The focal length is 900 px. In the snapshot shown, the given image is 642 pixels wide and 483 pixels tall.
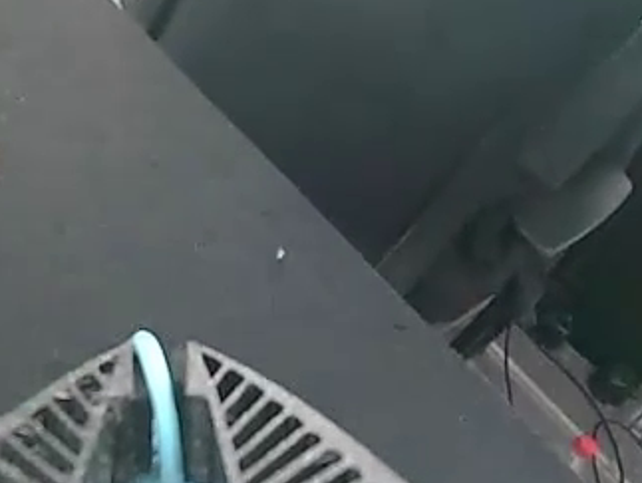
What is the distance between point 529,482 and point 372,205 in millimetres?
325

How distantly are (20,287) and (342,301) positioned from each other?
18.3cm

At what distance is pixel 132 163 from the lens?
0.50m

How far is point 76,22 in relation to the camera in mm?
562

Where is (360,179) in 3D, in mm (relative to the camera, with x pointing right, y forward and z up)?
(33, 764, 52)

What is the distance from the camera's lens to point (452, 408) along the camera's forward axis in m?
0.50

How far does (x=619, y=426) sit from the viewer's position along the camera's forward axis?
1.68 m

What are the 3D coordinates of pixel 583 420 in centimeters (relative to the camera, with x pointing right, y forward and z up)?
(44.9, 164.2, -30.8)

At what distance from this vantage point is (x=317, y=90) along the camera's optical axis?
2.423ft

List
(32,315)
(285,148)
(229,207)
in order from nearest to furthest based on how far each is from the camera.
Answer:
(32,315) → (229,207) → (285,148)

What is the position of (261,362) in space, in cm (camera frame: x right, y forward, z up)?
(-3.0, 45.9, -6.1)

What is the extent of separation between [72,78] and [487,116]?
0.31m

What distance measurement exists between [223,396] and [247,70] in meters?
0.67

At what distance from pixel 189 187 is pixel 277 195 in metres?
0.06

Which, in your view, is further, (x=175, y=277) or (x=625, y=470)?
(x=625, y=470)

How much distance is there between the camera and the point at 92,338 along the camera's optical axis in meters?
0.42

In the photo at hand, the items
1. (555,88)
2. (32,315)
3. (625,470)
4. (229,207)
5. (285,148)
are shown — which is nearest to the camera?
(32,315)

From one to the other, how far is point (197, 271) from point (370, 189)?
0.32 meters

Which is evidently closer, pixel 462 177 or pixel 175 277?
pixel 175 277

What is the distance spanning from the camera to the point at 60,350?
40.6cm

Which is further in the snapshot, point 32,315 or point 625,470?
point 625,470

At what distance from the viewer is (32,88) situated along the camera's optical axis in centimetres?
50.4

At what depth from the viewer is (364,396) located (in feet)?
1.57
